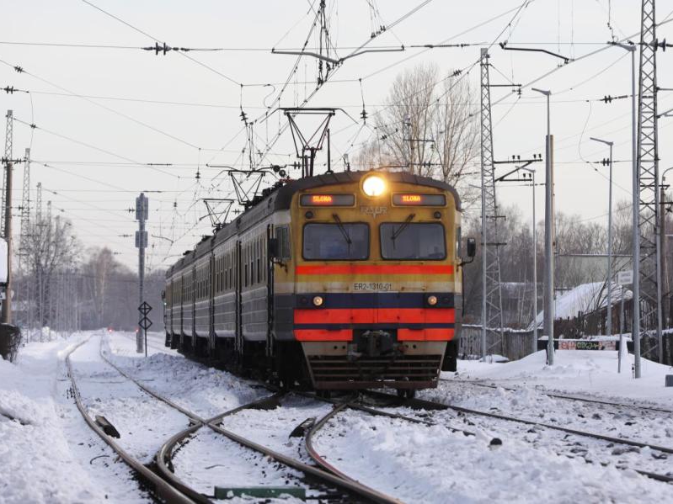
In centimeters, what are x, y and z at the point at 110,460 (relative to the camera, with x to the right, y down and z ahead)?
(-226, 209, 1116)

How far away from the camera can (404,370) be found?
54.7 ft

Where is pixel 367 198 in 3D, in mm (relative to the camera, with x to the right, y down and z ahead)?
(473, -805, 16855)

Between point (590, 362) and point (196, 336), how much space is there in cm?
1121

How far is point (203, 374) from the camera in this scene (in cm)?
2586

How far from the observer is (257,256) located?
1919 cm

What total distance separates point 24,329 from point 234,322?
58.3 m

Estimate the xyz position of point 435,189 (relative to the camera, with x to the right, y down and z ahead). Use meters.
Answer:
(1.51, -0.96, 17.06)

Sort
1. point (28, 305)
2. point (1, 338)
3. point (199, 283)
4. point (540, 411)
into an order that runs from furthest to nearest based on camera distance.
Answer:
1. point (28, 305)
2. point (1, 338)
3. point (199, 283)
4. point (540, 411)

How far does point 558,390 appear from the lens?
20927 millimetres

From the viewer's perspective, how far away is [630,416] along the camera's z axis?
14.4 m

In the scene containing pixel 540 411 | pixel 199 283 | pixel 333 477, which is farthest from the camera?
pixel 199 283

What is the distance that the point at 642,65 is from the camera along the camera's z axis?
29013 mm

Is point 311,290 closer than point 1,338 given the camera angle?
Yes

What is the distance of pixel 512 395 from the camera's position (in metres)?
17.0

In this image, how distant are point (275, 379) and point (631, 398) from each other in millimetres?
6084

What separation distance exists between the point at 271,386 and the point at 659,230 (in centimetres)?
1129

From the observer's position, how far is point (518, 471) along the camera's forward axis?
8.72 metres

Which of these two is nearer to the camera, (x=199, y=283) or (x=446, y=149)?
(x=199, y=283)

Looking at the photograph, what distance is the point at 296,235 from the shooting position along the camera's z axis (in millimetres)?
16585

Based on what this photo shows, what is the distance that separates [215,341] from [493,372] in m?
7.27

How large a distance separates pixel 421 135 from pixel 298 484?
133 ft

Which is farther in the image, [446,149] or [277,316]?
[446,149]
